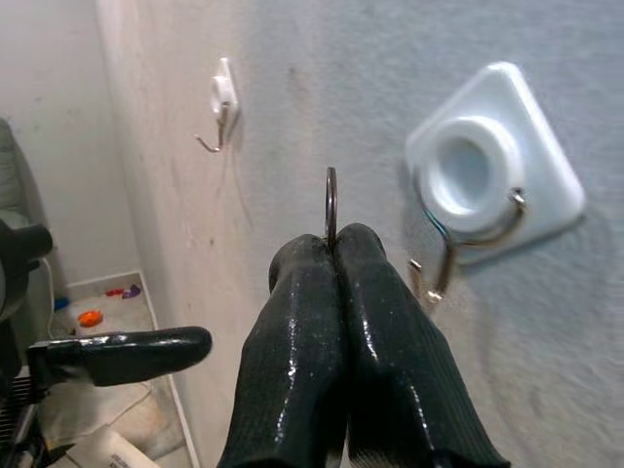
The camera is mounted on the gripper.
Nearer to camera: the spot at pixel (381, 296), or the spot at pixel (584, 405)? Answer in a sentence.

In this photo, of the spot at pixel (381, 296) and the spot at pixel (584, 405), the one closer to the camera is the spot at pixel (381, 296).

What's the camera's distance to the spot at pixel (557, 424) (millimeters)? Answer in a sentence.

The spot at pixel (557, 424) sits 104 millimeters from the camera.

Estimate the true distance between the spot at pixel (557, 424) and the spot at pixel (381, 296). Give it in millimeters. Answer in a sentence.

The spot at pixel (557, 424) and the spot at pixel (381, 296) sit about 77 millimeters from each other.

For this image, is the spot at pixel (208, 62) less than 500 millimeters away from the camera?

yep

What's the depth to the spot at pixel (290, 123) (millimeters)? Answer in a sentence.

The camera is separated from the spot at pixel (290, 123) by 207 millimeters.

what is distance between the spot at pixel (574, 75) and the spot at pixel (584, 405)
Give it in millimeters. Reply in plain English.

Straight-line distance, the spot at pixel (574, 75) to the spot at pixel (584, 405): 79 millimeters.

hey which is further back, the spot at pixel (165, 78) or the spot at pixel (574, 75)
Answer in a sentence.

Of the spot at pixel (165, 78) and the spot at pixel (574, 75), the one with the larger depth is the spot at pixel (165, 78).

